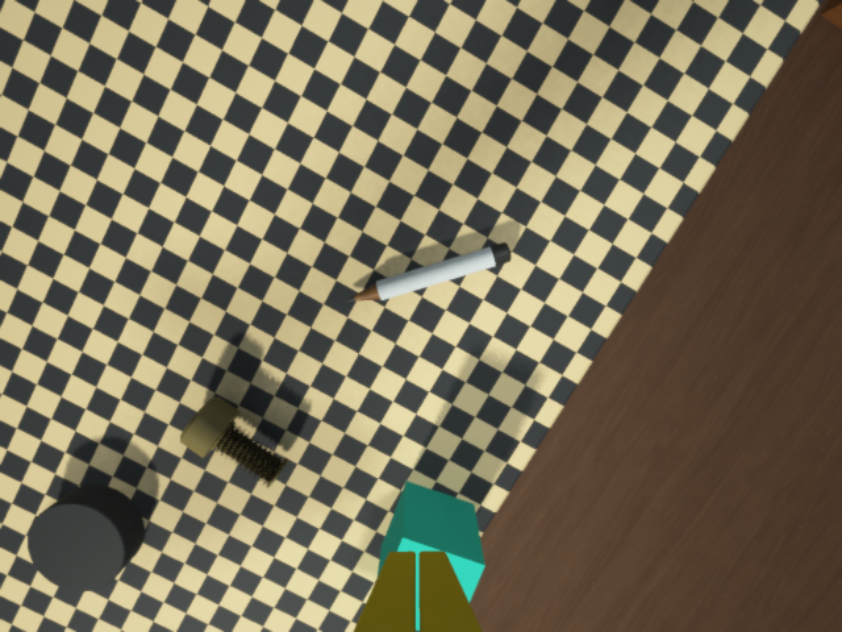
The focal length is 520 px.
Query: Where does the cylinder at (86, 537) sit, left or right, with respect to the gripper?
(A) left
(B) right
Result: (A) left
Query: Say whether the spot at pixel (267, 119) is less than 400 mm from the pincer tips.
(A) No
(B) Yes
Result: (B) Yes
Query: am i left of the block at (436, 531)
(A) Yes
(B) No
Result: (A) Yes
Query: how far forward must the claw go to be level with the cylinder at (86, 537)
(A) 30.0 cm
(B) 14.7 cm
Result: (B) 14.7 cm
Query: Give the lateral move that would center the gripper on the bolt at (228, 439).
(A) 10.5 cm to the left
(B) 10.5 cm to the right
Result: (A) 10.5 cm to the left
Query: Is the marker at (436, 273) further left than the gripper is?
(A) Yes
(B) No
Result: (B) No
